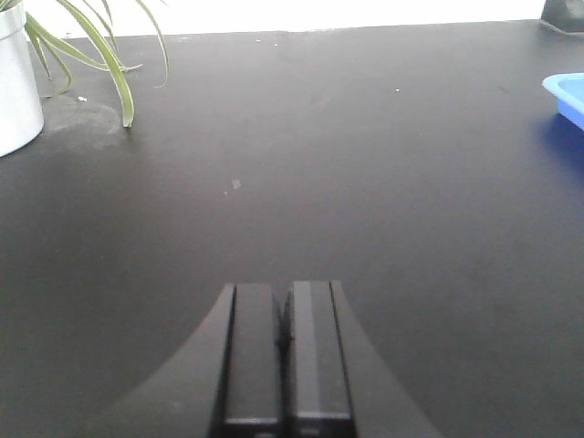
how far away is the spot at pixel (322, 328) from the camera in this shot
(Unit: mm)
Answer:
It's 96 millimeters away.
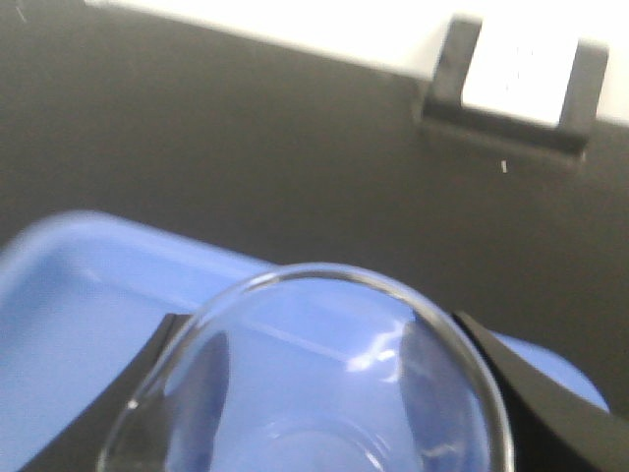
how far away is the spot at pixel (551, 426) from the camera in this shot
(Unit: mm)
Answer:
It's 72 millimeters away.
